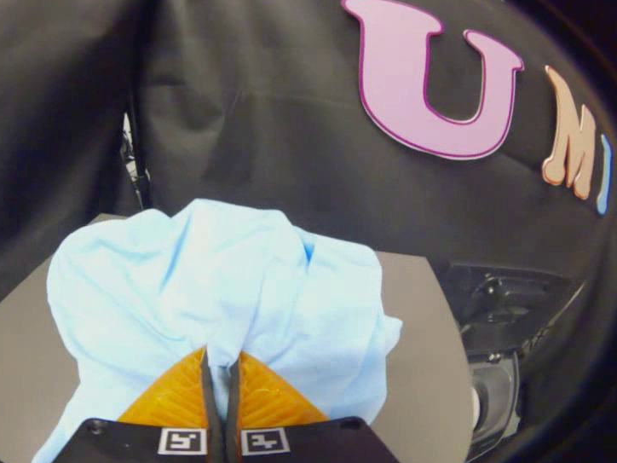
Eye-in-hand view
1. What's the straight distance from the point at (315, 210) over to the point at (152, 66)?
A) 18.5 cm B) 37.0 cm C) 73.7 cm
B
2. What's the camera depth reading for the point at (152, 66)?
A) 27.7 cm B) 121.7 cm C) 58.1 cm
A
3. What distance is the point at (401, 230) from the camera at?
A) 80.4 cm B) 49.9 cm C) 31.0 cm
B
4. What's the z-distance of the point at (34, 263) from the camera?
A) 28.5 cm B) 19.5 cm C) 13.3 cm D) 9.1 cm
B
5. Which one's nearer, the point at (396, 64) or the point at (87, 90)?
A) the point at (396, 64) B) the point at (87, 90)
B
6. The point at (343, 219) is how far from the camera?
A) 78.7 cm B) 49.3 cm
B
